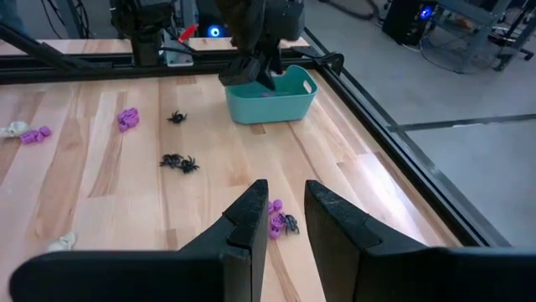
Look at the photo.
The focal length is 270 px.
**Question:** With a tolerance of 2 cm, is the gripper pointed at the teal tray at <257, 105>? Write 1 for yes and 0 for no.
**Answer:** 0

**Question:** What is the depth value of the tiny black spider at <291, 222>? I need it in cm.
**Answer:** 32.4

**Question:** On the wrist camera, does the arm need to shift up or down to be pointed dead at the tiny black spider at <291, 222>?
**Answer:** down

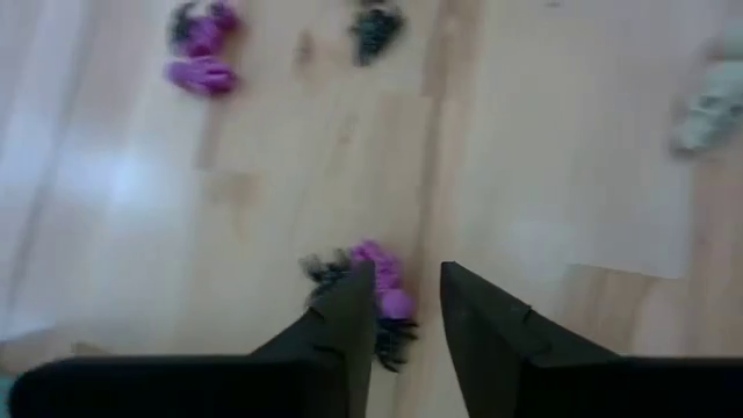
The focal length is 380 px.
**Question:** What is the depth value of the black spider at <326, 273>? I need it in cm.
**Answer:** 16.5

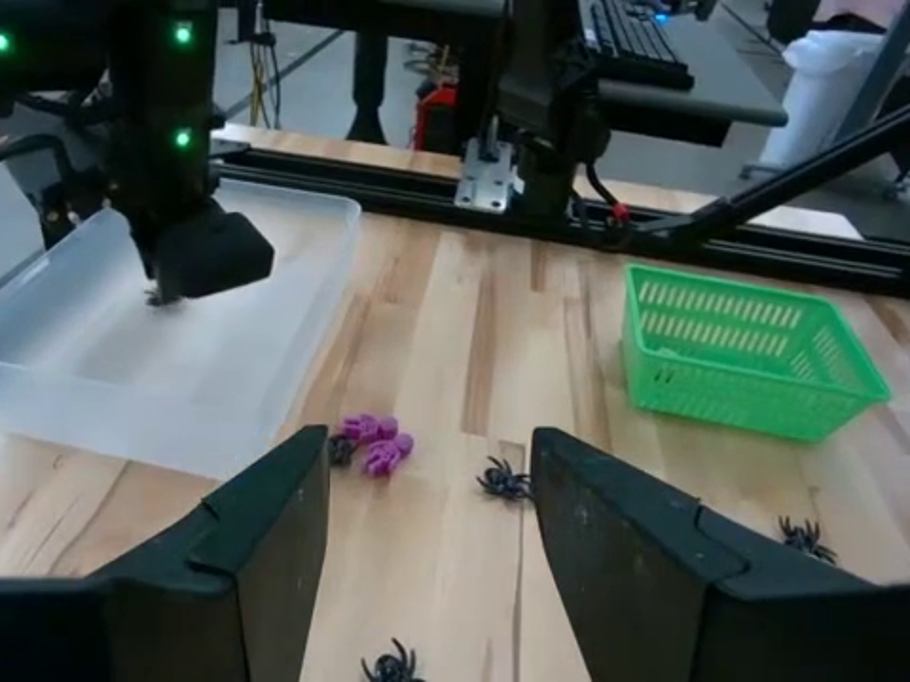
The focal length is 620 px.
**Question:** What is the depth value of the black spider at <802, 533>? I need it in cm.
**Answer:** 34.6

